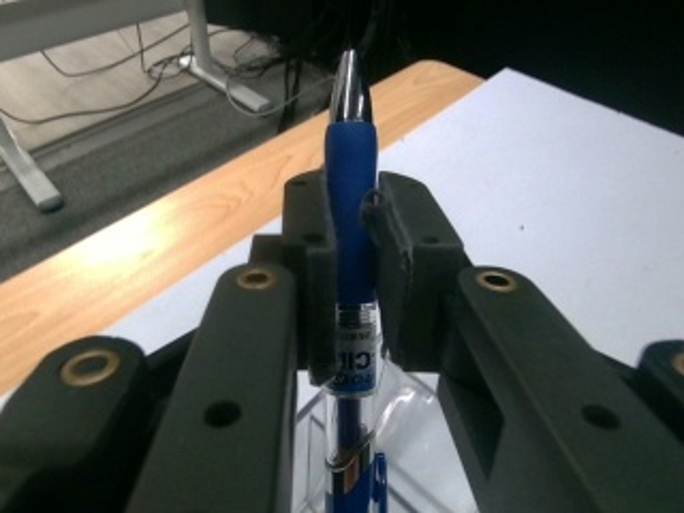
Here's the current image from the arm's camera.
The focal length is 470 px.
- I'm checking: the pen near x=351, y=204 further than 57 mm from the camera?
- Yes
- Depth of point x=569, y=208 from the viewer (millimetres)? Roughly is fine. Tell me briefly.
- Approximately 367 mm.
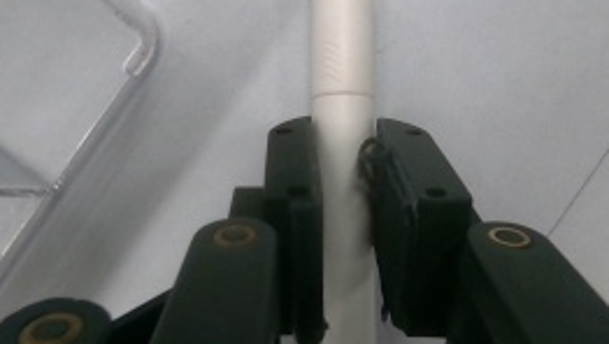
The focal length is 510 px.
- I'm checking: the white pen near x=340, y=108 further than 60 mm from the camera?
- Yes
- Depth of point x=217, y=80 from the viewer (millimetres)? Roughly is fine. Tell me briefly.
- Approximately 111 mm.
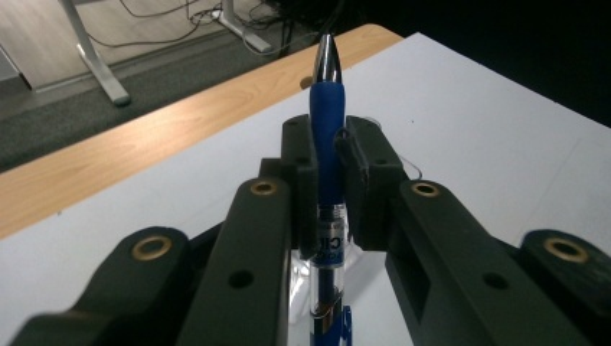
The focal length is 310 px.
- I'm checking: point x=313, y=162 further than 70 mm from the camera?
- Yes
- Depth of point x=164, y=94 from the viewer (millimetres)? Roughly is fine. Tell me briefly.
- Approximately 1370 mm.
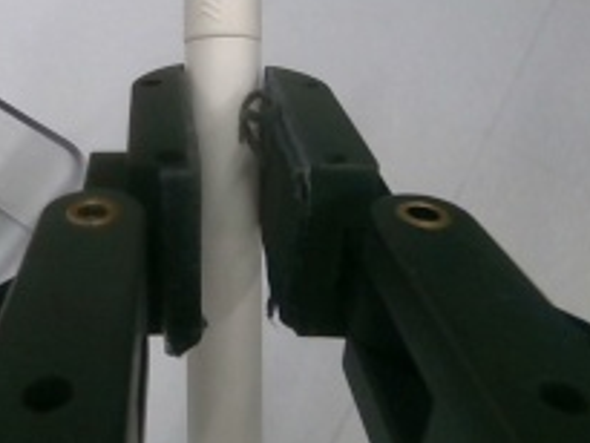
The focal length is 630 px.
- I'm checking: point x=246, y=15 further than 150 mm from the camera?
- No
- Depth of point x=476, y=248 from the viewer (millimetres)? Roughly is fine. Tell me briefly.
- Approximately 78 mm.
